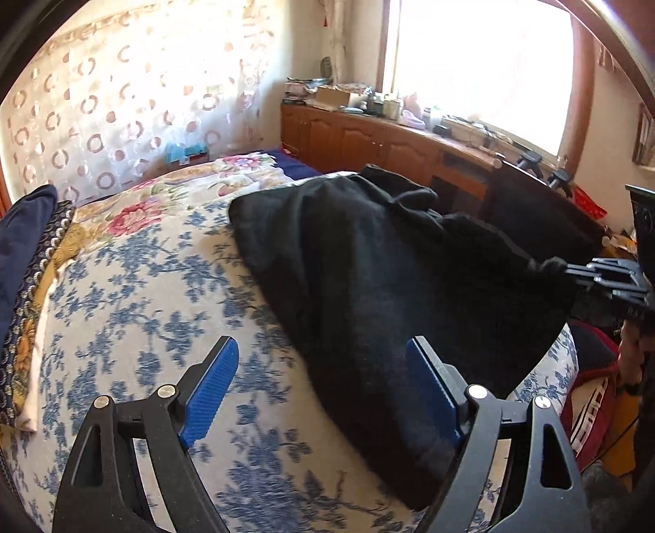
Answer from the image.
How far is point (447, 82) from me, looking through this camera in mm? A rough figure will do. Spell it out.
One thousand one hundred fifty millimetres
How far off is point (255, 437) from whoever took this picture in mm? A rough figure will do. Spell it out.
One hundred thirty-two millimetres
Quick one: depth of point (455, 413) in mm? A rough figure will do. Spell it out.
Sixty-three millimetres
Is point (393, 74) more in the foreground than point (349, 369)? True or false?
False
Please tell me the depth of point (272, 302) as seen from the camera. In mm, please. A rough figure will do. Spell it out.
Two hundred four millimetres
What's the range from the camera to point (523, 381) in mm? A rough figure will do. Spell it out.
One hundred sixty-two millimetres
How far is point (349, 369) away from point (455, 413) in mm? A rough figure will do. Spell it out.
Ninety-four millimetres
